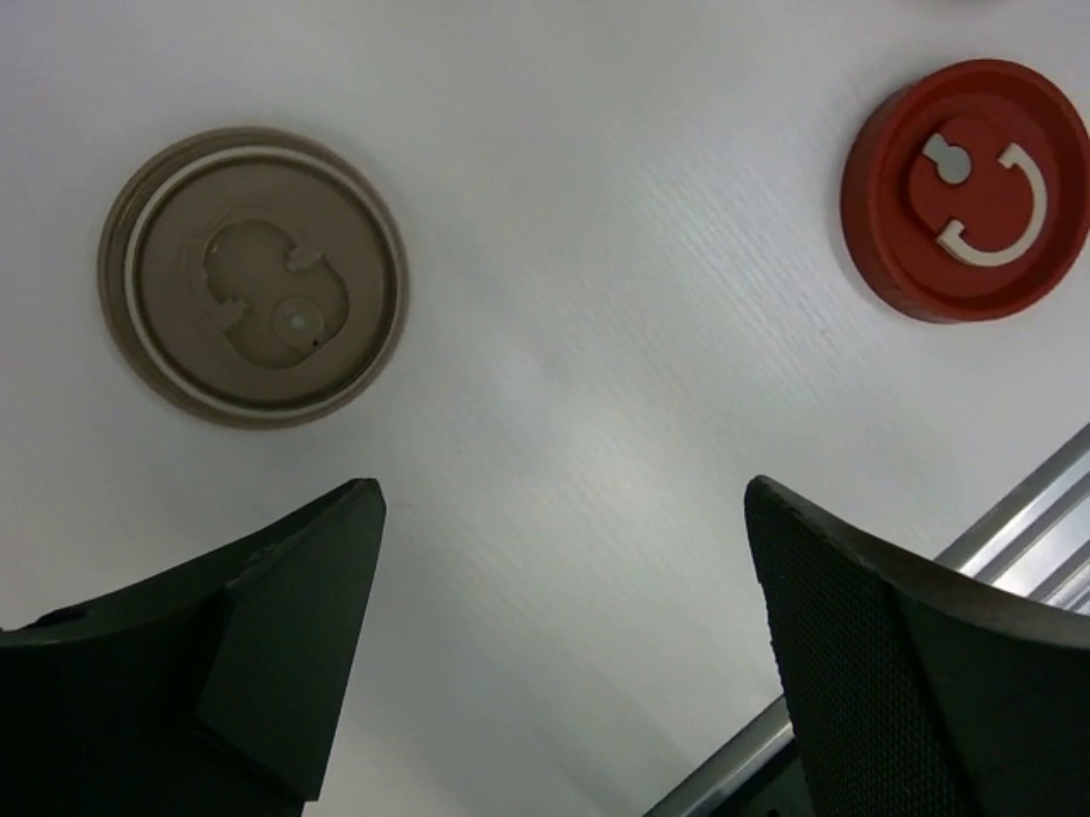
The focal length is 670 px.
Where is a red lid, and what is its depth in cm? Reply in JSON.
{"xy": [963, 191], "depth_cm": 29.3}
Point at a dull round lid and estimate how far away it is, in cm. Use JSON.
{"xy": [251, 256], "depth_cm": 26.6}
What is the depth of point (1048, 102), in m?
0.294
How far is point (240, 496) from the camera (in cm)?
27.9
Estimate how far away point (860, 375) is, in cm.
31.3
